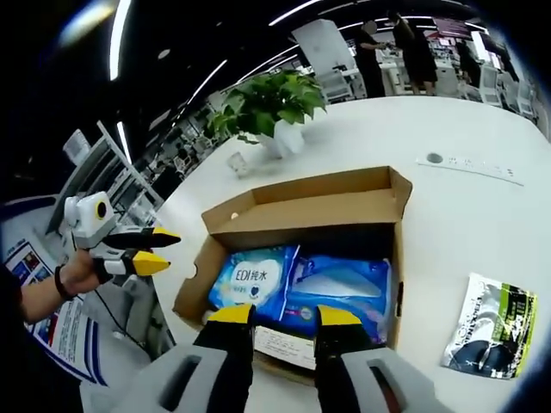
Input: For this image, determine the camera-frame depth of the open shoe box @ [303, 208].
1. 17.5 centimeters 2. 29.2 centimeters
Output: 2
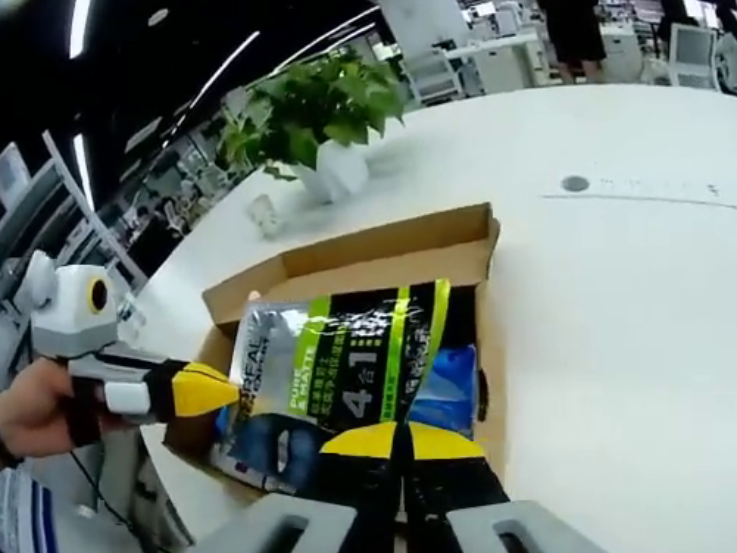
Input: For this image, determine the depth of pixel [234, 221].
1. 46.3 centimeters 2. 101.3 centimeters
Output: 2
